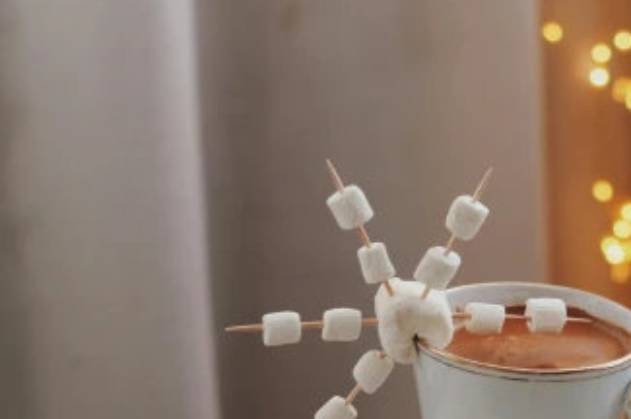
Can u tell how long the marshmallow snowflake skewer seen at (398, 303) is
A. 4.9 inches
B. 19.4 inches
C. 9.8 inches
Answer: A
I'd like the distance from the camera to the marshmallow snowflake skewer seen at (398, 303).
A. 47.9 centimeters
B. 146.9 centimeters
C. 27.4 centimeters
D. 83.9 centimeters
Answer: D
